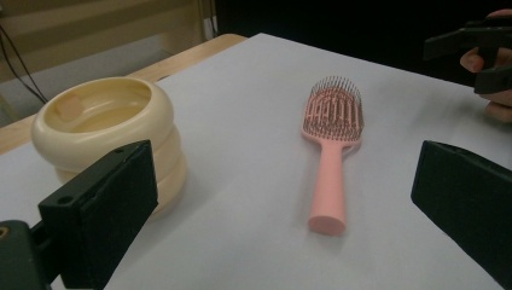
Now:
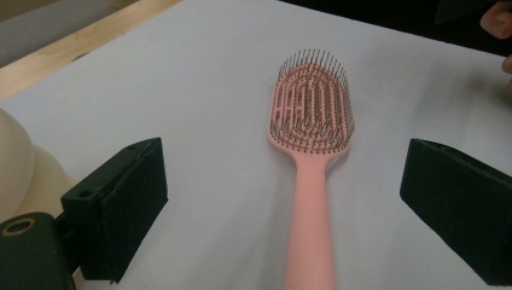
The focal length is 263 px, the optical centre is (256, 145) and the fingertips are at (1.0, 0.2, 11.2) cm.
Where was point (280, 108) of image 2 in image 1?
[311, 114]
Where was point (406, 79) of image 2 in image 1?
[408, 102]
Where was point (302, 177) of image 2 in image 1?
[324, 154]
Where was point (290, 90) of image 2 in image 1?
[318, 104]
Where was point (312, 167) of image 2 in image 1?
[332, 148]
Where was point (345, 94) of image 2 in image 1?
[359, 107]
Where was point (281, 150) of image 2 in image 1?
[311, 139]
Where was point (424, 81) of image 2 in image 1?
[422, 104]
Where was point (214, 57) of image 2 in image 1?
[261, 82]
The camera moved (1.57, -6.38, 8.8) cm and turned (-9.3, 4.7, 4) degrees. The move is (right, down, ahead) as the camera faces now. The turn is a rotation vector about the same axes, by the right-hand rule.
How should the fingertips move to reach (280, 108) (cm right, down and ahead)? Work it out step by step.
In image 1: (311, 114)
Lens distortion: small
Corrected for the turn = (311, 114) rotated by (9.3, -4.7, -4) degrees = (286, 67)
Disparity in y = 67 - 108 = -41 px
Pixels from centre = 67 - 145 = -78 px
Depth = (focal length * move down - pixels from centre * move ahead) / disparity = (263 * (-6.38) - (-78) * 8.8) / (-41) = (-1677.94 - (-686.4)) / (-41) = -991.54 / (-41) = 24.2 cm
Right of the camera = (x - centre x) * depth / focal length = (280 - 256) * 24.2 / 263 = 2.2 cm
Down from the camera = (y - centre y) * depth / focal length = (108 - 145) * 24.2 / 263 = -3.4 cm
From the fingertips = (right, down, depth) - fingertips = (2.2, -3.4, 24.2) - (1.0, 0.2, 11.2) = (1.2, -3.6, 13.0) cm
Would the fingertips close on that exact spot? no
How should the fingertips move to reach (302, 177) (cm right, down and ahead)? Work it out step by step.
In image 1: (324, 154)
Lens distortion: small
Corrected for the turn = (324, 154) rotated by (9.3, -4.7, -4) degrees = (301, 107)
Disparity in y = 107 - 177 = -70 px
Pixels from centre = 107 - 145 = -38 px
Depth = (focal length * move down - pixels from centre * move ahead) / disparity = (263 * (-6.38) - (-38) * 8.8) / (-70) = (-1677.94 - (-334.4)) / (-70) = -1343.54 / (-70) = 19.2 cm
Right of the camera = (x - centre x) * depth / focal length = (302 - 256) * 19.2 / 263 = 3.4 cm
Down from the camera = (y - centre y) * depth / focal length = (177 - 145) * 19.2 / 263 = 2.3 cm
From the fingertips = (right, down, depth) - fingertips = (3.4, 2.3, 19.2) - (1.0, 0.2, 11.2) = (2.4, 2.1, 8.0) cm
Would the fingertips close on that exact spot? no
